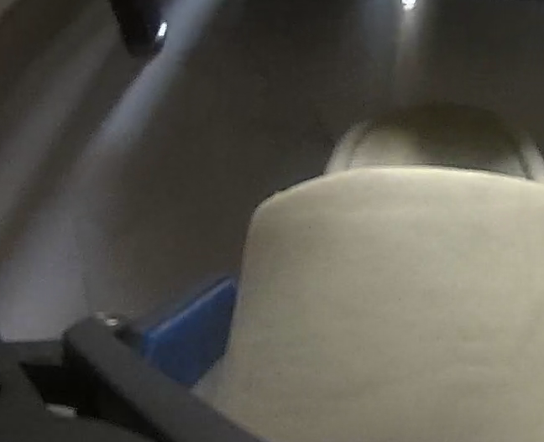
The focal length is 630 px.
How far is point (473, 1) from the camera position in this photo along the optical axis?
1.106 ft

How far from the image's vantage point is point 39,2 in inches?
16.88

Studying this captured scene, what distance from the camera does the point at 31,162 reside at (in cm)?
32.7

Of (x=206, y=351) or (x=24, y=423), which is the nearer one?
(x=24, y=423)

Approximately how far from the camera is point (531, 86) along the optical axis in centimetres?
29.0

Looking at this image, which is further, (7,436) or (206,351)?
(206,351)

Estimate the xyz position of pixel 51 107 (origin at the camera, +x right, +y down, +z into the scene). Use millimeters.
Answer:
(-132, -61, 350)

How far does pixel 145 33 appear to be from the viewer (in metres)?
0.353

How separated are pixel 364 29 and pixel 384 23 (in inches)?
0.49

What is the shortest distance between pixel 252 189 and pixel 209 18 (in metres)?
0.141

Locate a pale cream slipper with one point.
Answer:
[430, 278]

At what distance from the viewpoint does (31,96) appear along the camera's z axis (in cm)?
36.2

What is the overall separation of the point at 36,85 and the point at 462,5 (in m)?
0.265

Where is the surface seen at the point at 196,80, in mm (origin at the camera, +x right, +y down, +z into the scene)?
(-43, -75, 338)

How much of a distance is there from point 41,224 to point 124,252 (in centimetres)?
5.3

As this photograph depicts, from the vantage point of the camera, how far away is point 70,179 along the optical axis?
1.025ft

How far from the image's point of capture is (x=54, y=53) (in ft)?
1.256
